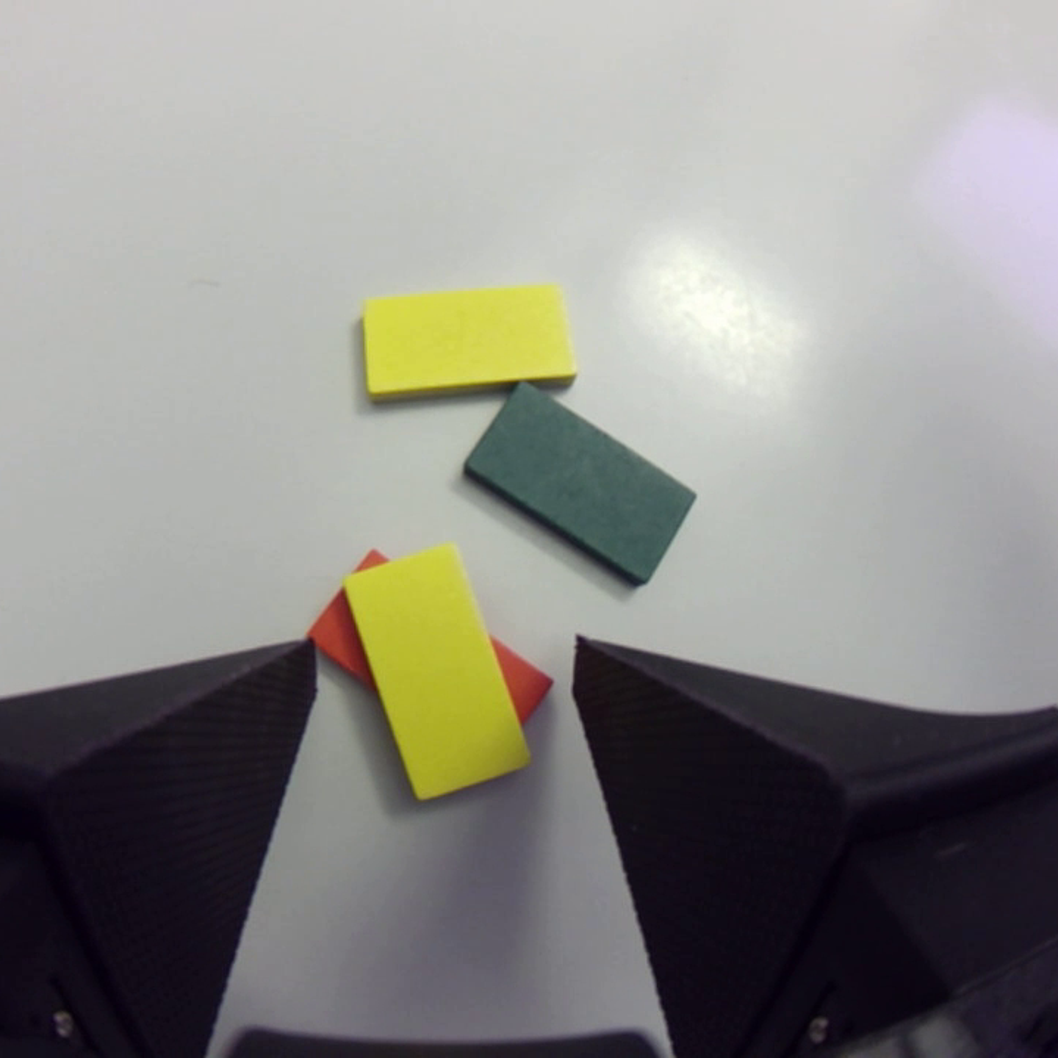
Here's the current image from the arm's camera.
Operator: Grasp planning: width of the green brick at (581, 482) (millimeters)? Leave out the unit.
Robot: 22
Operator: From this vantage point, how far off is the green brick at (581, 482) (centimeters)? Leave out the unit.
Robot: 12.5
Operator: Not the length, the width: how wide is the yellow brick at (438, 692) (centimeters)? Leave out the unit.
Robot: 2.1
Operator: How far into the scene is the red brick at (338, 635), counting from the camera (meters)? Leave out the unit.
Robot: 0.119
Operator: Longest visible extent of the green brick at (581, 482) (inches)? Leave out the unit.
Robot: 1.6
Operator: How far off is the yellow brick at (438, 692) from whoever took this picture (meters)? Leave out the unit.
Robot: 0.111
